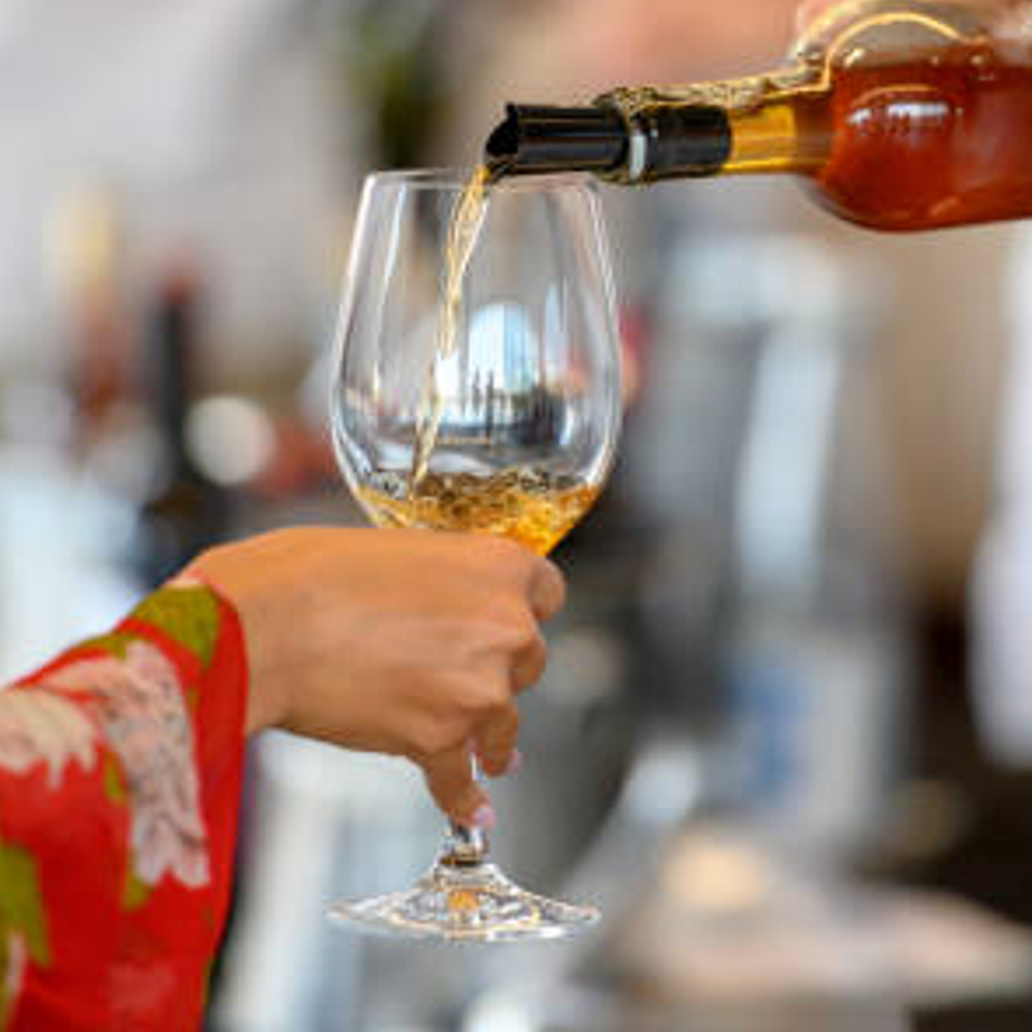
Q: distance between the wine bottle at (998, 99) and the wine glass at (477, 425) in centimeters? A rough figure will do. 19 cm.
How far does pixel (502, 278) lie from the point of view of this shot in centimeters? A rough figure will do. 118 cm.
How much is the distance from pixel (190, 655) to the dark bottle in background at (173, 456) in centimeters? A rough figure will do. 83 cm.
